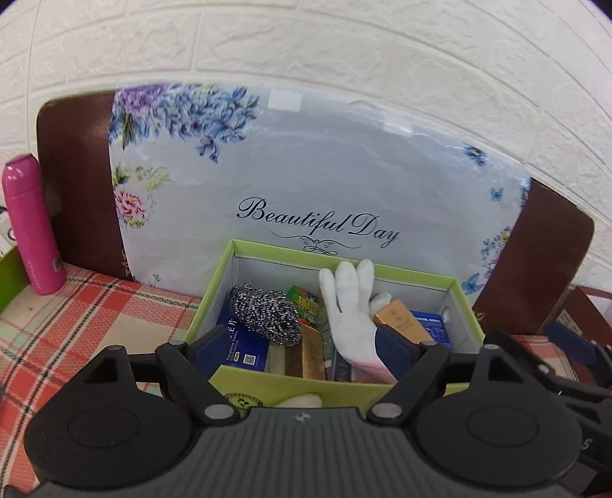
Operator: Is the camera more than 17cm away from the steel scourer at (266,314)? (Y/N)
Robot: Y
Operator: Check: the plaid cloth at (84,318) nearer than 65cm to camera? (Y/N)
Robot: Y
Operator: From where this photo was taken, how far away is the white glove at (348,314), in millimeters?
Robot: 266mm
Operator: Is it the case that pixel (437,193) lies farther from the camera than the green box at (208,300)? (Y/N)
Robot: Y
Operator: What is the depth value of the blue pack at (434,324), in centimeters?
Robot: 29.4cm
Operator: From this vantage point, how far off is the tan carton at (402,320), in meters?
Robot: 0.258m
